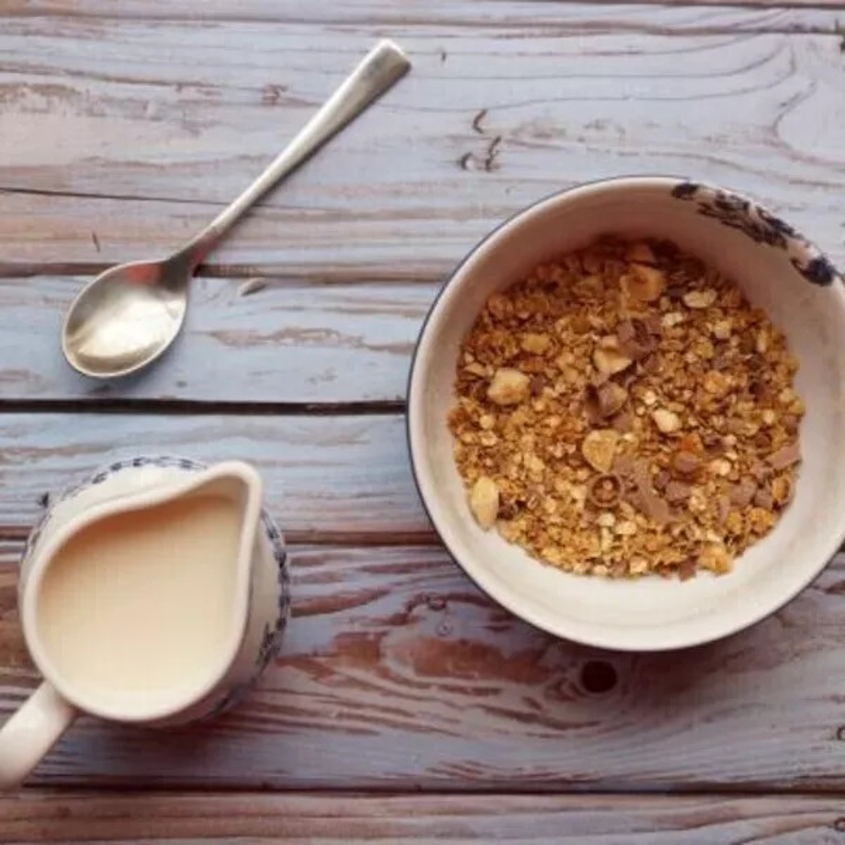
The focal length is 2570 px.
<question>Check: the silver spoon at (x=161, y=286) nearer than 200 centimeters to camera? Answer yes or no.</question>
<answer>Yes</answer>
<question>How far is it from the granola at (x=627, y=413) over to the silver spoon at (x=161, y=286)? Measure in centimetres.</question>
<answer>14.7 centimeters</answer>
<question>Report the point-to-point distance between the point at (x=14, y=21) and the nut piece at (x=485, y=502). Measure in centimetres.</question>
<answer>20.8 centimeters</answer>
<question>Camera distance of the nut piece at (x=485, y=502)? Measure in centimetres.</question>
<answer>76.8 centimeters</answer>
